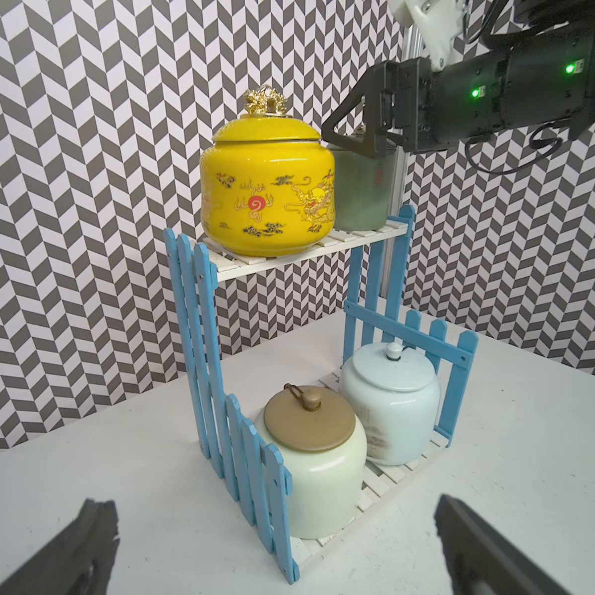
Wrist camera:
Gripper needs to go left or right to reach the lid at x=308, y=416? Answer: right
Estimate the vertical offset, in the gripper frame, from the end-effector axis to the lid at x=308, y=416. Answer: down by 16.3 cm
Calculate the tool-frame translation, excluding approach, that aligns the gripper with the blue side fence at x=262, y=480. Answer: right by 0.5 cm and down by 17.4 cm
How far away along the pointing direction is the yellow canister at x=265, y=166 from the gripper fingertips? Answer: 22.3 cm
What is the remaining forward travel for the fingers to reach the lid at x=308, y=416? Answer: 21.2 cm
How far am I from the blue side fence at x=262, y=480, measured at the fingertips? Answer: 22.8 cm
